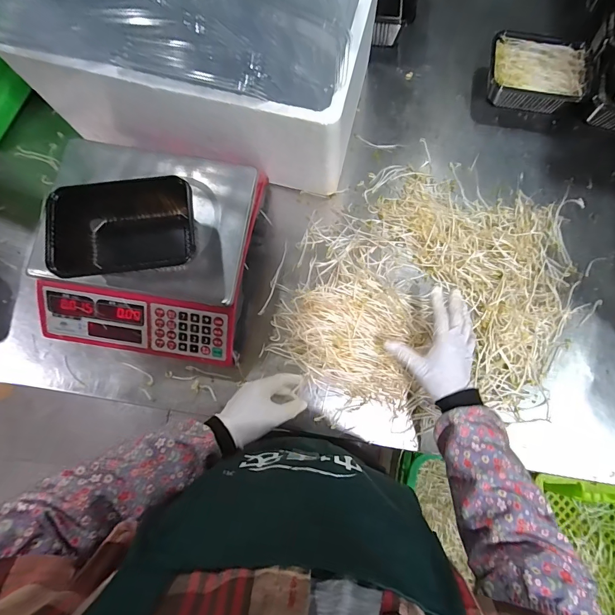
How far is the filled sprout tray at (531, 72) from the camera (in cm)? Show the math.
Endpoints: (489, 71), (588, 71)
Physical size ≈ 18.7 cm
Size in the image = 588 - 489 = 99 px
Focal length ≈ 360 px
Distance from the camera = focal length × physical size / size in the image = 360 × 18.7 / 99 = 68.0 cm
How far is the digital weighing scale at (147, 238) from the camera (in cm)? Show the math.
Endpoints: (35, 236), (244, 271)
Physical size ≈ 32.8 cm
Size in the image = √((244 - 35)² + (271 - 236)²) = 212 px
Distance from the camera = focal length × physical size / size in the image = 360 × 32.8 / 212 = 55.7 cm
